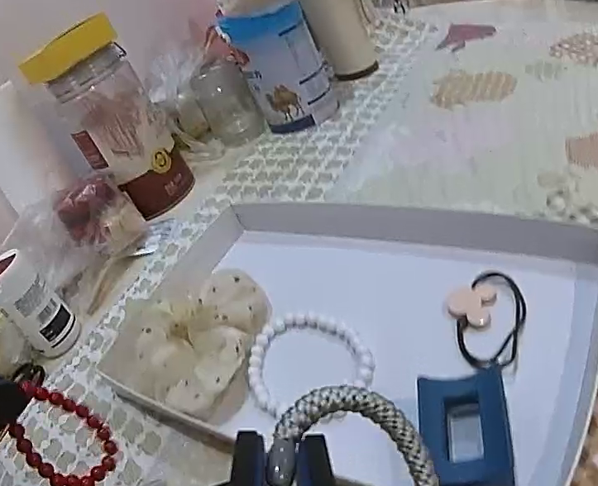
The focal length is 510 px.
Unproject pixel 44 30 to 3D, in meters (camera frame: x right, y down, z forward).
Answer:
(-0.349, -0.314, 0.606)

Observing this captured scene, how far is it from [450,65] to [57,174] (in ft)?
1.758

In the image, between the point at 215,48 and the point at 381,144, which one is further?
the point at 215,48

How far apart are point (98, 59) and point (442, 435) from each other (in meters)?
0.516

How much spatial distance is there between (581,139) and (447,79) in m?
0.233

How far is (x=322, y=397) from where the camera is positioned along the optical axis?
0.134m

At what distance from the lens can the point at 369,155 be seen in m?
0.533

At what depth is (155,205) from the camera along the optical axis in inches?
23.81

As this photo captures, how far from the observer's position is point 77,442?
0.357 m

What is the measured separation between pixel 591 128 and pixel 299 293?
0.340m

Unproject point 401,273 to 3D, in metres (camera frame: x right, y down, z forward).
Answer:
(0.077, 0.022, 0.376)

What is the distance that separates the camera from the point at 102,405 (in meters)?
0.380

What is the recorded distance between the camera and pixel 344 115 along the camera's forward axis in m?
0.631

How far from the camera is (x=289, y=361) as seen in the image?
346 mm

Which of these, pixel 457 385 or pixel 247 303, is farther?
pixel 247 303

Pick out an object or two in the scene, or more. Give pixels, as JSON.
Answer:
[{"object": "grey rope bracelet", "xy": [380, 414]}]

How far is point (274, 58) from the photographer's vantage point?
0.587 m

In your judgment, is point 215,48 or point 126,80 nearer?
point 126,80
